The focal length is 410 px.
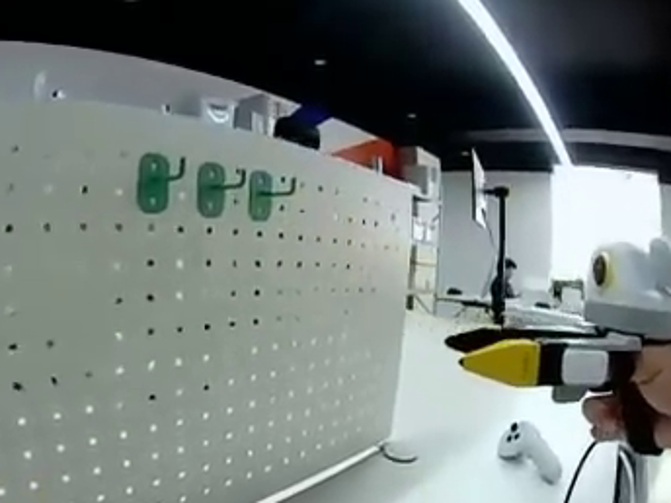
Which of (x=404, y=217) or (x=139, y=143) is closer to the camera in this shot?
(x=139, y=143)

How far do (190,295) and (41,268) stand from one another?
0.388ft

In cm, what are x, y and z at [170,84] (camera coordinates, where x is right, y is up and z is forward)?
(-119.7, 138.1, 290.9)

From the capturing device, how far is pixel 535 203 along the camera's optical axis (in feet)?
17.557

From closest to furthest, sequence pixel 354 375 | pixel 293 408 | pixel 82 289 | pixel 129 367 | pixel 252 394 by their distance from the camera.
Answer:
pixel 82 289 < pixel 129 367 < pixel 252 394 < pixel 293 408 < pixel 354 375

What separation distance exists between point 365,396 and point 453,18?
3196mm

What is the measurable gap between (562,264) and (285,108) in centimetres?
400.3

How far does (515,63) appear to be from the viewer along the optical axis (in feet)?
9.077

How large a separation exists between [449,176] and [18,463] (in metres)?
5.987

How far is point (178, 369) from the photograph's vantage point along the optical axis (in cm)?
29.4

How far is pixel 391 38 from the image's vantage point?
3.082m

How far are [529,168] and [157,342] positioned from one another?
603.7cm

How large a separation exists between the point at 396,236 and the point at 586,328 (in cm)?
29.2

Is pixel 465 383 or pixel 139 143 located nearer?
pixel 139 143

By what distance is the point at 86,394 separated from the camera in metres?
0.235

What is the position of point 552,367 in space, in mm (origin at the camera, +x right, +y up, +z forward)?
(138, -61, 223)

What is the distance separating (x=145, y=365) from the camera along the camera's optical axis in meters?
0.272

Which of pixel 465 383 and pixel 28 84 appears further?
pixel 28 84

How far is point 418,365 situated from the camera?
1.059 meters

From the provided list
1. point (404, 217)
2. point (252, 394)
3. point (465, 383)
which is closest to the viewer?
point (252, 394)

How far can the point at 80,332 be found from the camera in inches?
9.20

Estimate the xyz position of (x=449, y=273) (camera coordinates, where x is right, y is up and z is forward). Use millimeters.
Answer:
(1572, -250, 5541)

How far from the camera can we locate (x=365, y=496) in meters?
0.416
